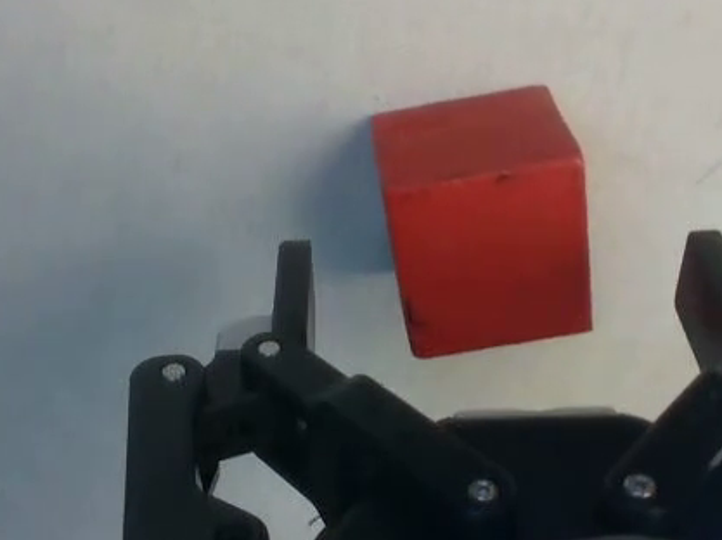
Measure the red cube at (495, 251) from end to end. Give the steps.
Real size ≈ 6.9 cm
Endpoints: (469, 97), (510, 341)
Size in the image = sqrt((510 - 469)^2 + (341 - 97)^2) = 247 px
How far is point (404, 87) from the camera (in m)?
0.291
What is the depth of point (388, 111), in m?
0.294
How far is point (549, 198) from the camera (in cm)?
25.5
